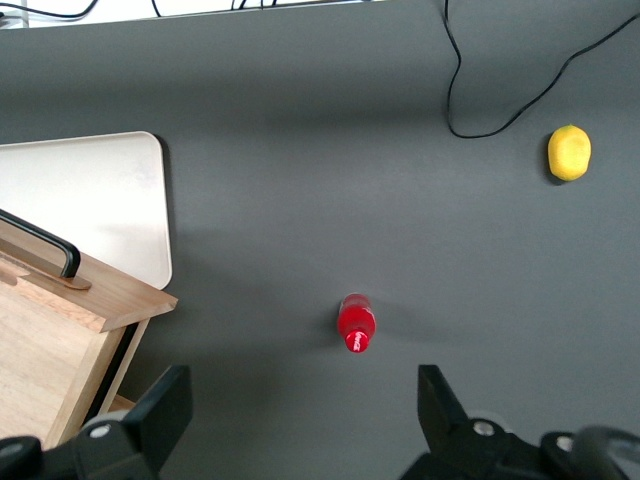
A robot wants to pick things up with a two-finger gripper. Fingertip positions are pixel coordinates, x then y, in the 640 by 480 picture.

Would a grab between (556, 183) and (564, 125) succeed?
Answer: Yes

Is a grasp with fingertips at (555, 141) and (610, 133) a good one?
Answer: No

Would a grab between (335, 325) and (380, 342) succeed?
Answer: Yes

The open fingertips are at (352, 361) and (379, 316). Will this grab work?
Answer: Yes

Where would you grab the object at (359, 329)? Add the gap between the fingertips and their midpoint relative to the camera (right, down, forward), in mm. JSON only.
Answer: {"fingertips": [[336, 331], [379, 328]], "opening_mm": 53, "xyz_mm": [40, 110, 473]}

